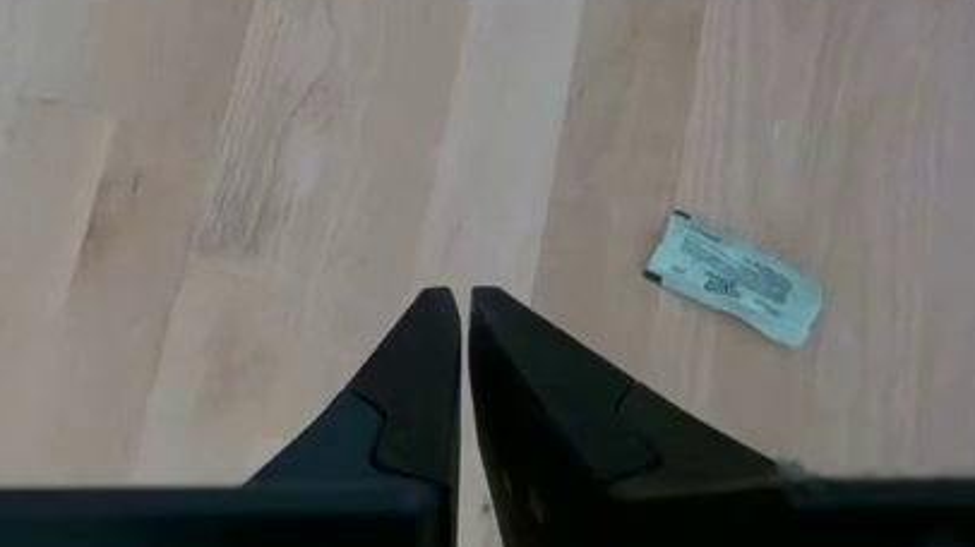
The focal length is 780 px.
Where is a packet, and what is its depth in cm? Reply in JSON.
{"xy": [731, 277], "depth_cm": 28.7}
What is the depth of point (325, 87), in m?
0.330
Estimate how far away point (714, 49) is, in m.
0.312
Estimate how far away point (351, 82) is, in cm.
32.9
